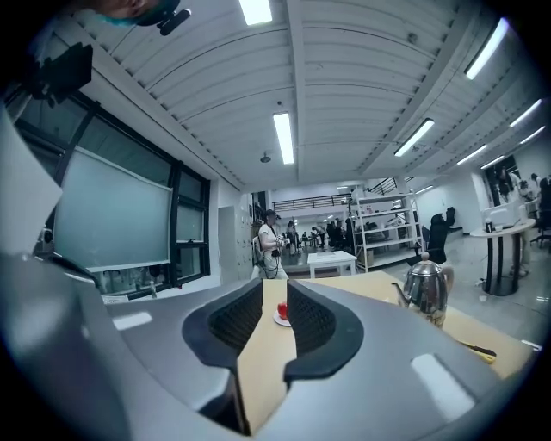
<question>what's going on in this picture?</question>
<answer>a gripper is held over a light wooden table with a shiny metal pot and a small red item on it, in a big room with people and shelves in the background.</answer>
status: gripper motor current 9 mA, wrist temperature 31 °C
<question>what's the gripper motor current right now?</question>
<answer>the gripper motor current is 9 mA.</answer>
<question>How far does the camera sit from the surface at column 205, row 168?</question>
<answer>2.37 meters</answer>
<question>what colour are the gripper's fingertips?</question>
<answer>black</answer>
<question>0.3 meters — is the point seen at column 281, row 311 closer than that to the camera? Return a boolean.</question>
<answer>false</answer>
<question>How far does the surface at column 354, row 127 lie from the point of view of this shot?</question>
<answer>1.85 meters</answer>
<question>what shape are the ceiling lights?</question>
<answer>they're long, thin rectangles.</answer>
